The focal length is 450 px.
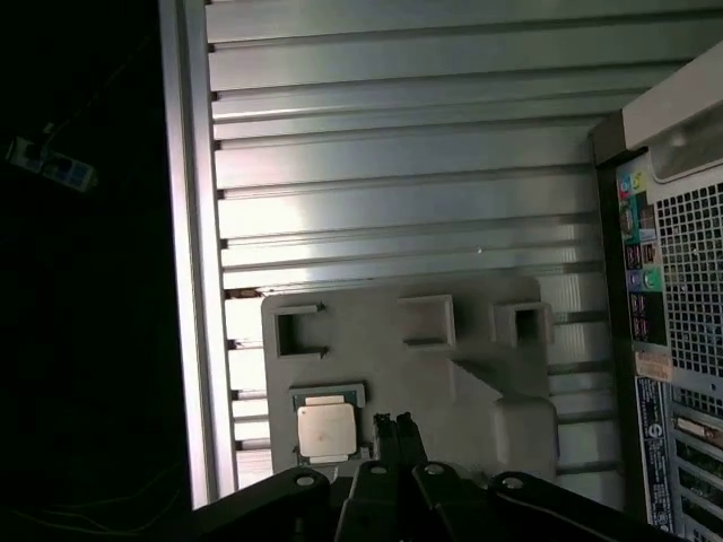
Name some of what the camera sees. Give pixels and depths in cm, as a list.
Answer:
- cpu (327, 427): 33.0 cm
- grey holder block (452, 373): 34.5 cm

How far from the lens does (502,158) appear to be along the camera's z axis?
35.5 cm

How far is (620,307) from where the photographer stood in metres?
0.336

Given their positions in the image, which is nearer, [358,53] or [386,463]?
[386,463]

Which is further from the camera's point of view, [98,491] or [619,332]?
[98,491]

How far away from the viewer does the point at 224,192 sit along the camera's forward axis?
359 mm

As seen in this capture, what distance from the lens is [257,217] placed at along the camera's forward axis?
35.5 centimetres

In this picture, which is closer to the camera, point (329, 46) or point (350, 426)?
point (350, 426)

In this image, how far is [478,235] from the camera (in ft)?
1.163

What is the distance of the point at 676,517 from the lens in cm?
32.9

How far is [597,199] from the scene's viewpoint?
342 millimetres

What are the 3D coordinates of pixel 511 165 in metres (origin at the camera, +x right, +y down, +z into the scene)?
(0.121, -0.091, 0.354)

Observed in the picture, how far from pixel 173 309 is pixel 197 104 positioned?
0.910 metres

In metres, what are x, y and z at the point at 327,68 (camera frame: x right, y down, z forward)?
(-0.026, -0.169, 0.357)

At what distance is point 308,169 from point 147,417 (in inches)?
41.34

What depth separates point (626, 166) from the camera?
32.5 centimetres

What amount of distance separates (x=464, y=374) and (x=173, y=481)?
3.659 ft

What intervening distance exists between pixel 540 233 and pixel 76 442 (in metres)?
1.277
